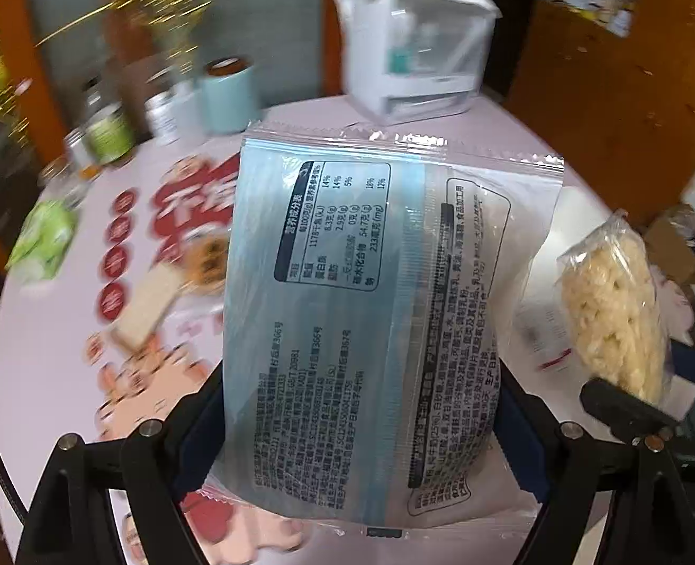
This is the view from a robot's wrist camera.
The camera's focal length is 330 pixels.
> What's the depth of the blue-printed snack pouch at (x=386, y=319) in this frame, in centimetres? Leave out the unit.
9.5
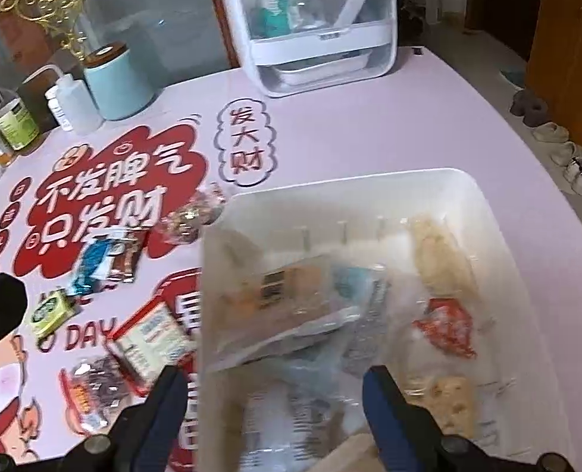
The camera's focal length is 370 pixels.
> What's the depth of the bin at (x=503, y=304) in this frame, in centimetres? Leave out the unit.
25.7
